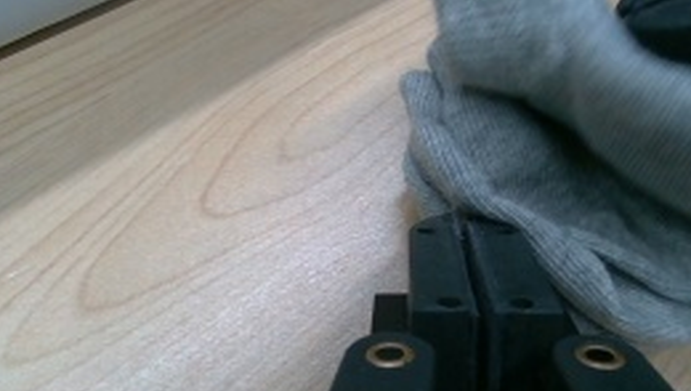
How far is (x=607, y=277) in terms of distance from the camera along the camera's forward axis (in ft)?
0.254

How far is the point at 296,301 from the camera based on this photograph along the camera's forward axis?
11.4cm

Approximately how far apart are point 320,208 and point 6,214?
0.216 ft

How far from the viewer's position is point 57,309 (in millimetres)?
116

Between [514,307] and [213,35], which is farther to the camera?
[213,35]

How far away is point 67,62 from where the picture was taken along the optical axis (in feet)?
0.505

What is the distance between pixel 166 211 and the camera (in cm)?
12.8

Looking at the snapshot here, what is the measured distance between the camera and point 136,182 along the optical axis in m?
0.132

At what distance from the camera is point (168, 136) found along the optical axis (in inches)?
5.48

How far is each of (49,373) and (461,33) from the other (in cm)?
9.3

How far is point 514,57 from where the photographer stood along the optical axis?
8.2 centimetres

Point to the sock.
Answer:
(586, 152)

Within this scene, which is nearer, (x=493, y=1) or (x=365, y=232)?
(x=493, y=1)

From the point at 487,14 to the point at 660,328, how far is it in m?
0.050

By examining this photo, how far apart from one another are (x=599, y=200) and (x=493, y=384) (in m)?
0.034

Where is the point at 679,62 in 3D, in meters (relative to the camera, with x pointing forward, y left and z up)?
(0.081, -0.049, 0.020)

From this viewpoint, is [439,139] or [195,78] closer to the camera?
[439,139]

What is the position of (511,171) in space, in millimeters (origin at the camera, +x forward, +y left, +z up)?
(86, -25, 4)
